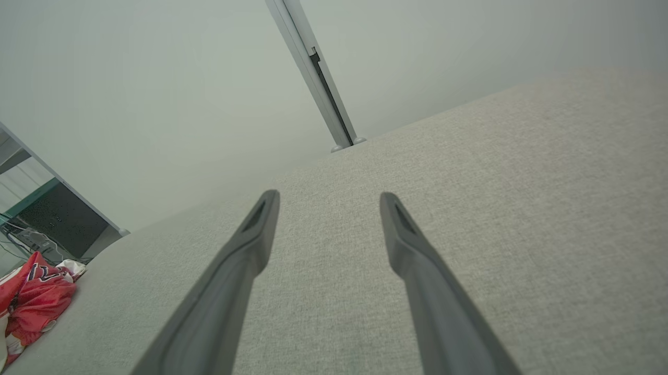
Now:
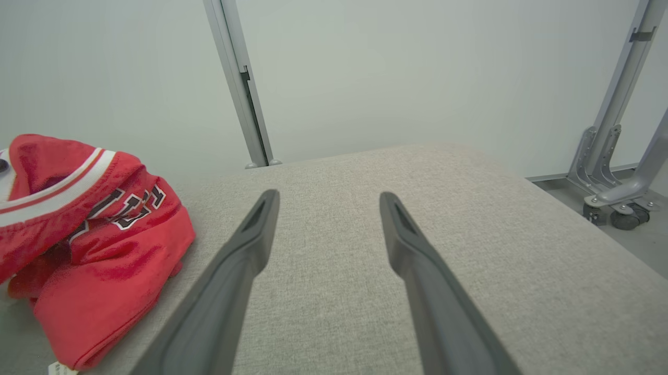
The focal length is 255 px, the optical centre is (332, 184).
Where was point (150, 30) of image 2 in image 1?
[223, 40]
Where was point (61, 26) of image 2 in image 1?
[153, 59]
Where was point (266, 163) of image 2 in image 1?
[350, 143]
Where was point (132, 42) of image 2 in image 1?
[210, 56]
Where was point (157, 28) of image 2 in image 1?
[228, 35]
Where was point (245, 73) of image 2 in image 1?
[314, 55]
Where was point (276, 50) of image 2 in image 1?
[341, 20]
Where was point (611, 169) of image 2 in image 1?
out of view
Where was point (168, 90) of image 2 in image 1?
[249, 93]
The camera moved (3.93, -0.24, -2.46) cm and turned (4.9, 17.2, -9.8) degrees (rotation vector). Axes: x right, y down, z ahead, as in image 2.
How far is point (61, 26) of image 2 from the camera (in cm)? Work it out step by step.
Same point in image 1: (153, 59)
Lens distortion: too large to triangulate
Depth by eye ~ 52.9 cm
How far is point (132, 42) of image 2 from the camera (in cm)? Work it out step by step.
Same point in image 1: (210, 56)
Lens distortion: too large to triangulate
Depth by eye ~ 55.9 cm
